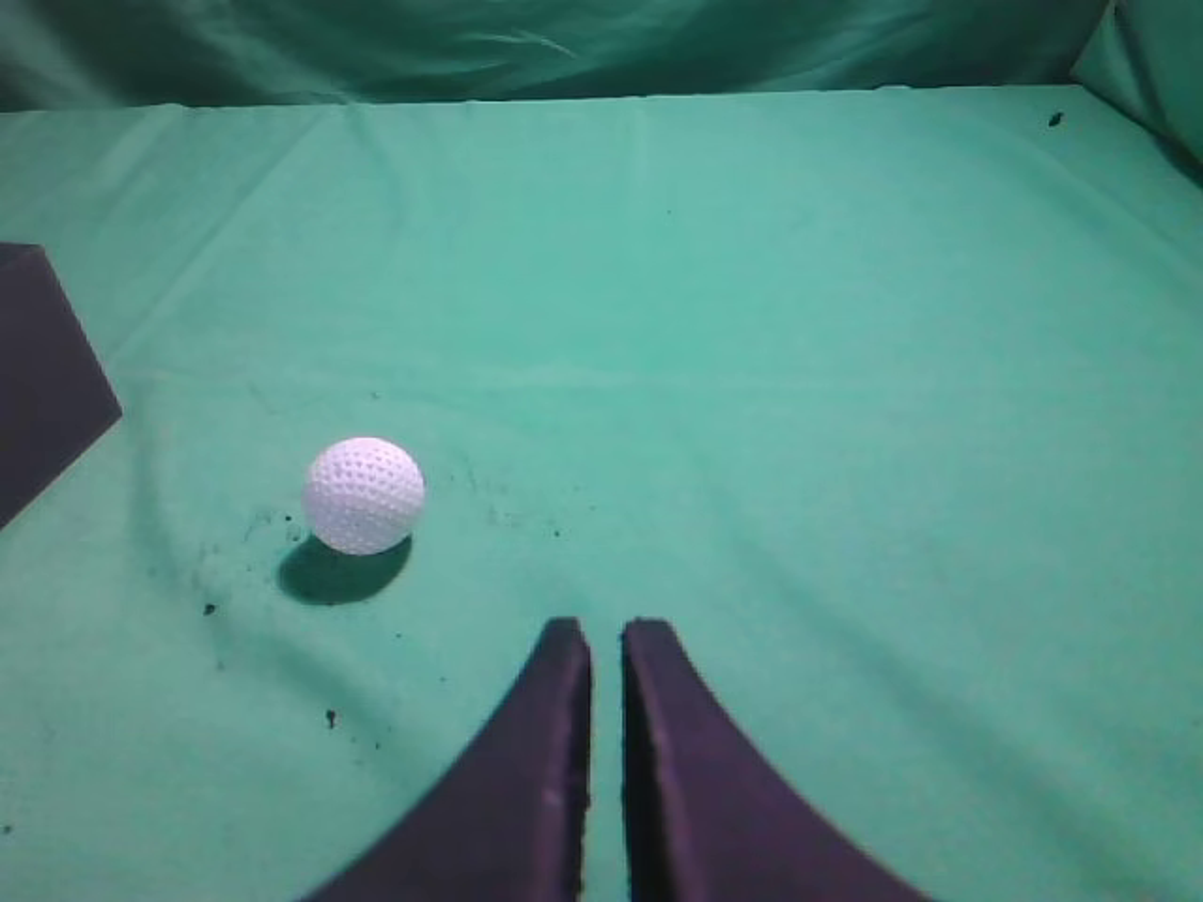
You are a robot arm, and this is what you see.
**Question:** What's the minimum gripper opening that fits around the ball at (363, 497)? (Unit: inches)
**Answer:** 1.5 in.

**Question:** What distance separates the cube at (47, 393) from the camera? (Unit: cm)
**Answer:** 35.3 cm.

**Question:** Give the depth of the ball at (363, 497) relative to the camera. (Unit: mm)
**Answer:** 295 mm.

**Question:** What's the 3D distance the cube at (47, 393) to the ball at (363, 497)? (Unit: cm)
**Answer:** 15.0 cm.

